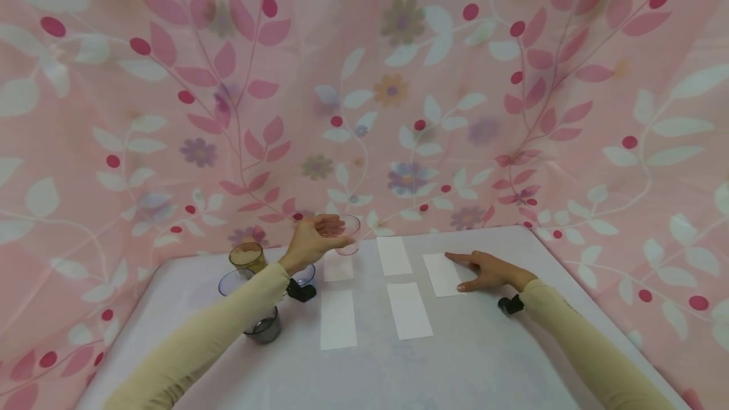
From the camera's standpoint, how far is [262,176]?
553 mm

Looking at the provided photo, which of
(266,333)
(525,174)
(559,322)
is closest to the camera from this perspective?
(559,322)

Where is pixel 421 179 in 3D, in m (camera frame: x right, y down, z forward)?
(0.132, -0.068, 0.639)

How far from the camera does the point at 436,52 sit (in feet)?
1.53

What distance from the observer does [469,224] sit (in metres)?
0.76

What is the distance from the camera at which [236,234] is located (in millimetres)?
672

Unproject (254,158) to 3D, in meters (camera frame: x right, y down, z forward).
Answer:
(-0.215, -0.100, 0.509)

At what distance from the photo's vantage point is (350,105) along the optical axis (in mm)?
511

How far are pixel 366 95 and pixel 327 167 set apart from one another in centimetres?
18.4

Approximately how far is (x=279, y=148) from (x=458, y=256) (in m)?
0.51

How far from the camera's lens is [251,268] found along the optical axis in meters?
0.63

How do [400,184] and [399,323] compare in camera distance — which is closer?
[399,323]

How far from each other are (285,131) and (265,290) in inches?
12.09

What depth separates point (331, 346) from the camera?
0.51 meters

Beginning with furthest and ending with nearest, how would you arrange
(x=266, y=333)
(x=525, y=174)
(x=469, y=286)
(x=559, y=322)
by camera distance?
(x=525, y=174) > (x=469, y=286) > (x=266, y=333) > (x=559, y=322)

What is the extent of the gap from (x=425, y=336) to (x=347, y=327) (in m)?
0.15

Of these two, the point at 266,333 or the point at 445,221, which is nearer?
the point at 266,333

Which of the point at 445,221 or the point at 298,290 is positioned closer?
the point at 298,290

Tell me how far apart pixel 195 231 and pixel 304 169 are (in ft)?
1.07

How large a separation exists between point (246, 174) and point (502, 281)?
56.5 centimetres

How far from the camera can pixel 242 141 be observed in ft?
1.62

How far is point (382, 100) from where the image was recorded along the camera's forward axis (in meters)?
0.52

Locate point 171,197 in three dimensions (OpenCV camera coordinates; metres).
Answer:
(-0.429, -0.020, 0.585)
